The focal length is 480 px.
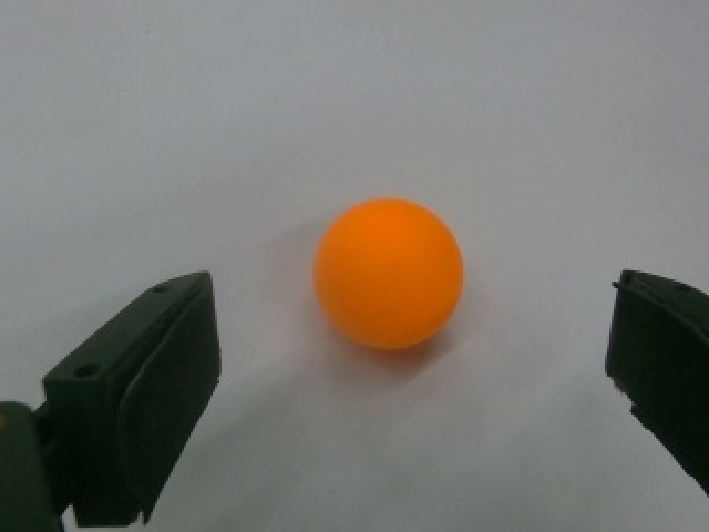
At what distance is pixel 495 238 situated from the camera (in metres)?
0.169

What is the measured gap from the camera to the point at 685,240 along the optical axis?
0.183 metres

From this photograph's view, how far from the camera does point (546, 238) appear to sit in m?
0.173

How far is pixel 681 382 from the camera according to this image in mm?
71

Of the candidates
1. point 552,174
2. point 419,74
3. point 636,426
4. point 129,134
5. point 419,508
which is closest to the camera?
point 419,508

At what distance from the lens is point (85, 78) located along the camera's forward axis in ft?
0.592

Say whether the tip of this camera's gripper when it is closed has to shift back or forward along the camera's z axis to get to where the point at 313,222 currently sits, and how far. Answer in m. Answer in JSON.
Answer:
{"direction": "forward", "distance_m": 0.047}

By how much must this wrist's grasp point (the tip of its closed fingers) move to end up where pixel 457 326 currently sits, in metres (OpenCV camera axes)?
(0.019, 0.011, 0.034)

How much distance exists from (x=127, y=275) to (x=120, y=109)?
2.81 inches

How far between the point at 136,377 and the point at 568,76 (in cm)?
24.1

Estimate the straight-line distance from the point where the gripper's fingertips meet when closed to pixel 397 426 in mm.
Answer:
38

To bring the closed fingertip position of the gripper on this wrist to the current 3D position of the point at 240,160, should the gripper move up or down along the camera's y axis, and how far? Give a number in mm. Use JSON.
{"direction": "up", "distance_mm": 45}

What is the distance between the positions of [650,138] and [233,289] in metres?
0.198

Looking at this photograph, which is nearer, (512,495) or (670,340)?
(670,340)

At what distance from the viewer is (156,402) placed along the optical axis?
7.3 centimetres

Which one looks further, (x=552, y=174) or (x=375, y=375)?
(x=552, y=174)

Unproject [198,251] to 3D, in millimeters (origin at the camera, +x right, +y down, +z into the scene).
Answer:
(-47, -4, 147)

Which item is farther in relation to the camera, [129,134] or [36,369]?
[129,134]

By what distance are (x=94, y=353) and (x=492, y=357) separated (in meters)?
0.109

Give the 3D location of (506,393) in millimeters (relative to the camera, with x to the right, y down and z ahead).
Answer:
(44, 37, 137)

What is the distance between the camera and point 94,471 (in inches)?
2.56

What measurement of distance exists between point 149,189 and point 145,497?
0.365 feet

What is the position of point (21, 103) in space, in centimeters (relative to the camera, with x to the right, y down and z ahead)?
(-11.6, -5.7, 16.9)

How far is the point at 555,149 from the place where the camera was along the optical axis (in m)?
0.201

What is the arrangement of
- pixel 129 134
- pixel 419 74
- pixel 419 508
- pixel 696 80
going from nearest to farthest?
pixel 419 508 → pixel 129 134 → pixel 419 74 → pixel 696 80

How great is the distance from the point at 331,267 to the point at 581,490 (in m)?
0.089

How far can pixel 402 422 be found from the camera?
0.128 metres
